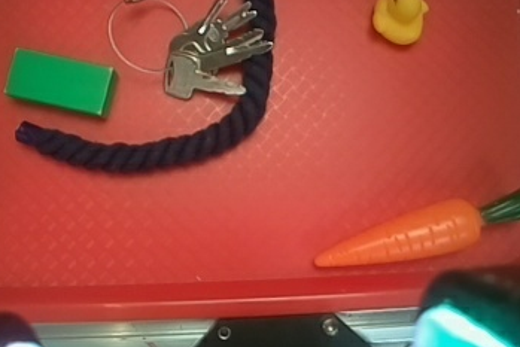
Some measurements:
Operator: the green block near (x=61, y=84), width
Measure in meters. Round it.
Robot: The physical width of the green block near (x=61, y=84) comes out to 0.03 meters.
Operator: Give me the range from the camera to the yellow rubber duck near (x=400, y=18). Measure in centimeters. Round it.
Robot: Looking through the camera, the yellow rubber duck near (x=400, y=18) is about 29 centimeters away.
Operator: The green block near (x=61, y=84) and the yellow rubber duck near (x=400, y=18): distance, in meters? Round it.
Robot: A straight line from the green block near (x=61, y=84) to the yellow rubber duck near (x=400, y=18) would be 0.21 meters long.
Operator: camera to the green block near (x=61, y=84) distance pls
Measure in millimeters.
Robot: The estimated depth of the green block near (x=61, y=84) from the camera is 289 millimeters.
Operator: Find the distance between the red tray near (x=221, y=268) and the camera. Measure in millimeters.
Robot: The range from the camera to the red tray near (x=221, y=268) is 293 millimeters.
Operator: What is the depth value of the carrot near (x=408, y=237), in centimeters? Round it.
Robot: The distance between the lens and the carrot near (x=408, y=237) is 28 centimeters.
